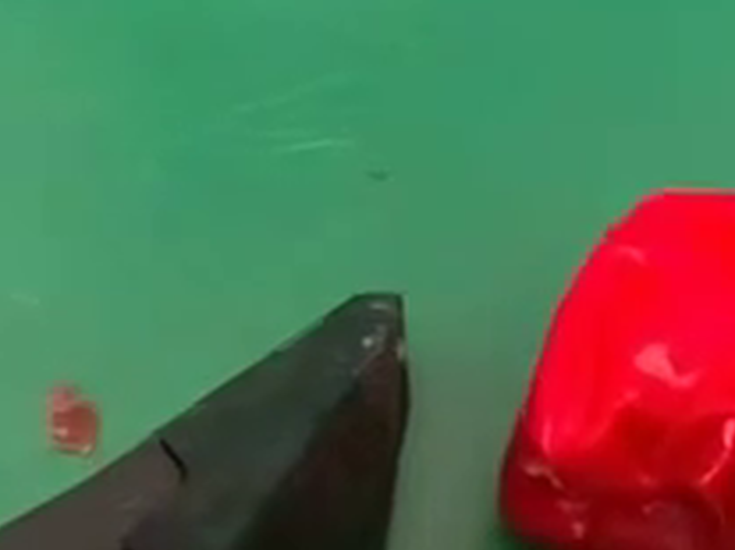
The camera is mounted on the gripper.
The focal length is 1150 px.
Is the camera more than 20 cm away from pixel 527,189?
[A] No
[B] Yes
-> A
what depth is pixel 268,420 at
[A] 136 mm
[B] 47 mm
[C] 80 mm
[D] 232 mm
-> C
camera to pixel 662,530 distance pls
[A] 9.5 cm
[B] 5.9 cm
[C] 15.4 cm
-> A
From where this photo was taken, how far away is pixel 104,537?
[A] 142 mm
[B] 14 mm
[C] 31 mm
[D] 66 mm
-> D
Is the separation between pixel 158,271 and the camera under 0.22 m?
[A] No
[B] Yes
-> B
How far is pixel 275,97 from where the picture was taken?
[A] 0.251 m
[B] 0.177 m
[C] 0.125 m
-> C
